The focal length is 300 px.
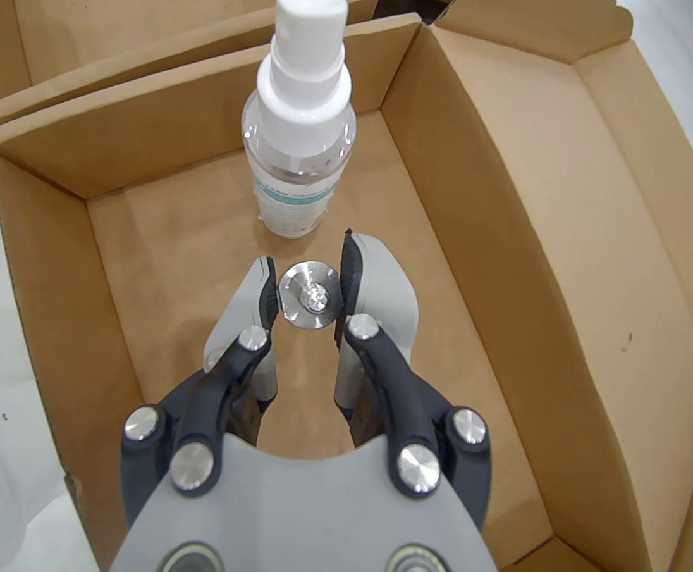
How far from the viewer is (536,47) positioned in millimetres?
198

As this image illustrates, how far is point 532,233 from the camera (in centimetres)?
14.5

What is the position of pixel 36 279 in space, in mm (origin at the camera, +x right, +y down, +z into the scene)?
(-130, -2, 111)

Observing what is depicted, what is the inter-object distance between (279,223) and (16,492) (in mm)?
209

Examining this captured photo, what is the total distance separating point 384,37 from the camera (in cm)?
14.0

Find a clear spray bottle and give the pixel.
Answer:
(298, 126)

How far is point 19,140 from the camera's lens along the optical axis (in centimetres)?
10.6

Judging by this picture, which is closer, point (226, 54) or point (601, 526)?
point (226, 54)

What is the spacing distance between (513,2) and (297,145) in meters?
0.170

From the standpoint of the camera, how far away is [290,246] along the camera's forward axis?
0.187 metres

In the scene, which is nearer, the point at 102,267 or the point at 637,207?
the point at 102,267

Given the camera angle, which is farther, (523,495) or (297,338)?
(523,495)

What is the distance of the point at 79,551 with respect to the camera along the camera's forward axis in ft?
0.475

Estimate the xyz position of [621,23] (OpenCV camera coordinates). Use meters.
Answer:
(0.226, -0.210, 0.217)

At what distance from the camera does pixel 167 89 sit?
0.118 m

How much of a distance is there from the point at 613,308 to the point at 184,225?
24.8 cm

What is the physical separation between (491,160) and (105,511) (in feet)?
0.733

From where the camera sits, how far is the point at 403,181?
0.203 meters
